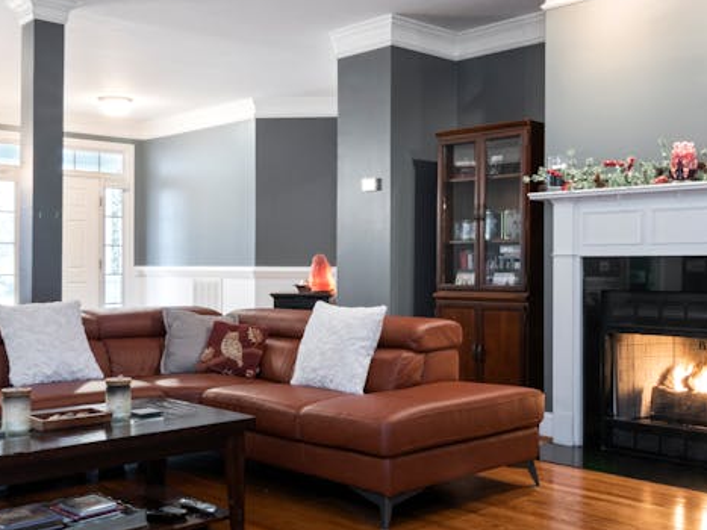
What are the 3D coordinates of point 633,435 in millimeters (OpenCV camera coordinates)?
(1541, 941, 4894)

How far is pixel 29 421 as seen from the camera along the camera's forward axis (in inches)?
125

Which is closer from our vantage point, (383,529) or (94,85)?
(383,529)

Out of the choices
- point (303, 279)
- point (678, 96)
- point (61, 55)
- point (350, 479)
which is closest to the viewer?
point (350, 479)

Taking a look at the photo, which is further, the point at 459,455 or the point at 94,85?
the point at 94,85

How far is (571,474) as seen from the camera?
451 cm

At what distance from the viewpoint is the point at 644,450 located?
15.9 ft

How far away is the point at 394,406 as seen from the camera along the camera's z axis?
3.71m

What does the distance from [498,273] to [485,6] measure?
176cm

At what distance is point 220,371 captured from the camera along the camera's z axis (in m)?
4.95

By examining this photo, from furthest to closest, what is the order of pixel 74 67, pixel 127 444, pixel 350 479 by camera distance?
pixel 74 67 > pixel 350 479 > pixel 127 444

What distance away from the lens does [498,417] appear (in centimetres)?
400

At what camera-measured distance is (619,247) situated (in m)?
4.90

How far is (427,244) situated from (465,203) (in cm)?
55

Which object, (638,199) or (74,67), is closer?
(638,199)

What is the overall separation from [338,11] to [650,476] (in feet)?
11.7

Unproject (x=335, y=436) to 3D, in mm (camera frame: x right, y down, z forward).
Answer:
(-79, 726, 3712)

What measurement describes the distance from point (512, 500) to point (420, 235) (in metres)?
2.74

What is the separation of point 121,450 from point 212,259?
6641 millimetres

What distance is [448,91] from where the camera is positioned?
661 cm

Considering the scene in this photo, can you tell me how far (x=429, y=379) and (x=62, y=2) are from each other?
3.42 metres

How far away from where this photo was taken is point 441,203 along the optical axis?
612cm

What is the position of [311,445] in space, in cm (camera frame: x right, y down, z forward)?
(-19, 79, 384)
